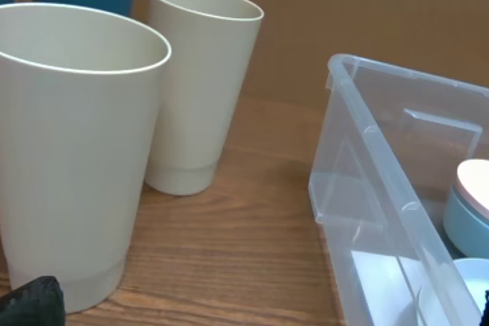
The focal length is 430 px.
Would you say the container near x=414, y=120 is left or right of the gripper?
right
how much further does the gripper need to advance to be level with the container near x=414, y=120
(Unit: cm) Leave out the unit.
33.3
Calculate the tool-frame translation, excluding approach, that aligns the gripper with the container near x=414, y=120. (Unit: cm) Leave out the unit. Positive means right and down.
(13.9, 9.5)
